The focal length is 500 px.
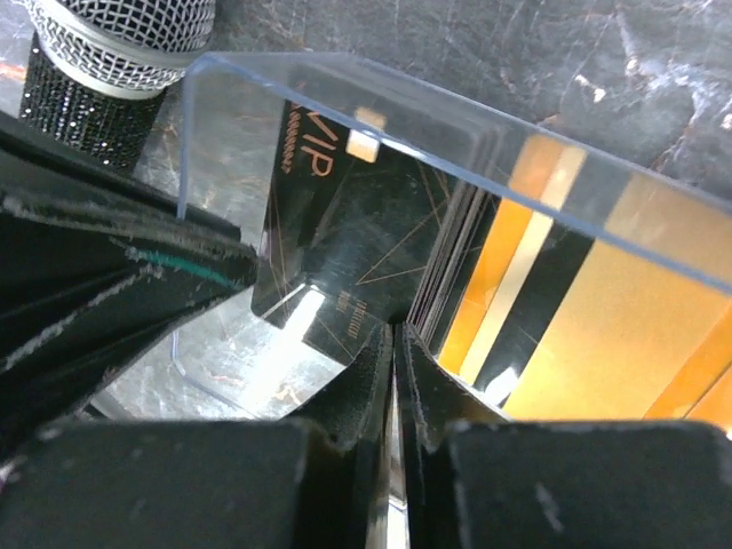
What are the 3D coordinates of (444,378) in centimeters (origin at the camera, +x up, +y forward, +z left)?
(-2.1, 9.8, -1.6)

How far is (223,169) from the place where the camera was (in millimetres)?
196

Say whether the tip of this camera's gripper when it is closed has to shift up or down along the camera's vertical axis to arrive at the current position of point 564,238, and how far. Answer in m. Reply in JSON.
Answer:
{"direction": "up", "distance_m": 0.027}

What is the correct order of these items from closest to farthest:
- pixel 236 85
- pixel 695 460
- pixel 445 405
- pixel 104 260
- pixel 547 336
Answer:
1. pixel 695 460
2. pixel 445 405
3. pixel 104 260
4. pixel 547 336
5. pixel 236 85

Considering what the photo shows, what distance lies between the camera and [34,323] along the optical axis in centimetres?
10.2

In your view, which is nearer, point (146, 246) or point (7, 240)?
point (7, 240)

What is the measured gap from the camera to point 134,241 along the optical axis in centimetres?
11.0

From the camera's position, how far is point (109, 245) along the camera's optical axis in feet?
0.350

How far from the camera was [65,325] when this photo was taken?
0.108 m

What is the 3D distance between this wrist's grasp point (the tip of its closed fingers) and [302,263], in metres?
0.036

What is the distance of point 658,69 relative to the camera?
0.118 metres

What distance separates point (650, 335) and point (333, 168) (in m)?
0.098

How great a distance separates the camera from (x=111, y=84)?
0.504 ft

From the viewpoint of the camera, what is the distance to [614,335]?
0.434 ft

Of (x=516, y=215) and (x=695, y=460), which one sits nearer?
(x=695, y=460)

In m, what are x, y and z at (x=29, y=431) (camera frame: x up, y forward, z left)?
(-0.033, 0.107, 0.070)

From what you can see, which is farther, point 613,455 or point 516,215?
point 516,215

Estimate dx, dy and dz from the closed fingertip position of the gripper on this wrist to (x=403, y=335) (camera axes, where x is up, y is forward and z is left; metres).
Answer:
(0.002, -0.020, -0.001)

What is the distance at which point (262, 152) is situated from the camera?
0.185 meters

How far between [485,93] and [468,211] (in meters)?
0.037

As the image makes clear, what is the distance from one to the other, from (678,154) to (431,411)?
98 millimetres

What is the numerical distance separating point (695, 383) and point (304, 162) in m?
0.124

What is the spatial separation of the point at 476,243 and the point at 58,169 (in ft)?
0.320

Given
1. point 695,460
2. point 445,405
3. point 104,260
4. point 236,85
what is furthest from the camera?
point 236,85

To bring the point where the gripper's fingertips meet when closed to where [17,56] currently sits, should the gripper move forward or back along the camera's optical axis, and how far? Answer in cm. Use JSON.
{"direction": "forward", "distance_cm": 7.6}

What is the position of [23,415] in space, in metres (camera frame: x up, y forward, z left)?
(-0.029, 0.107, 0.071)
